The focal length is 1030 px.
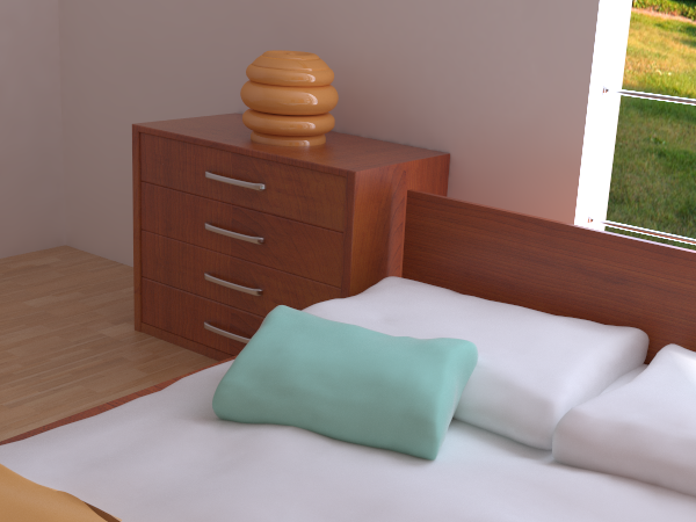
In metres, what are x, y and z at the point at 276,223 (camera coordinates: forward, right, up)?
(2.68, -0.18, 0.10)

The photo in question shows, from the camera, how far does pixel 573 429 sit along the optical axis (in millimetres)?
1722

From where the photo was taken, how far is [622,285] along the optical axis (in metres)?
2.26

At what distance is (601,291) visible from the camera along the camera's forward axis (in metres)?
2.29

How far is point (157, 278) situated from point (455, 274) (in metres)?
0.95

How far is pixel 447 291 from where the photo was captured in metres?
2.39

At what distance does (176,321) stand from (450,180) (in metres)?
0.89

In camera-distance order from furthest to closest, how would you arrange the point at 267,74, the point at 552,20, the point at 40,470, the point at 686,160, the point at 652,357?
the point at 686,160 → the point at 267,74 → the point at 552,20 → the point at 652,357 → the point at 40,470

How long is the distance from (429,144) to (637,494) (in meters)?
1.41

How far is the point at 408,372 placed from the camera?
180 centimetres

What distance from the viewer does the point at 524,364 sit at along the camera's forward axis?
1.97 meters

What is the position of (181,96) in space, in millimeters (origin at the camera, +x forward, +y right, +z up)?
(3412, -542, 537)

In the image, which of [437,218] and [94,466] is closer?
[94,466]

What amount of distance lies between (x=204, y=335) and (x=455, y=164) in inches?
33.8

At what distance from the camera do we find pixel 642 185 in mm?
4486

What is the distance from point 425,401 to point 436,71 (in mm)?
1268

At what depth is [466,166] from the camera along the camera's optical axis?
2757 mm

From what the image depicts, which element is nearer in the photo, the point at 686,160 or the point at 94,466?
the point at 94,466

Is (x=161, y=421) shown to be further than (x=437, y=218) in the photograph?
No

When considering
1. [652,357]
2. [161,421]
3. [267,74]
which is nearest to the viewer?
[161,421]

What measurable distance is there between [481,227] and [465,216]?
52 millimetres

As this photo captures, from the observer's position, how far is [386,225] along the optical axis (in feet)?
8.61

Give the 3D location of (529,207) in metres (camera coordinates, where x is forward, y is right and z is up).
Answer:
(2.66, 0.47, 0.14)
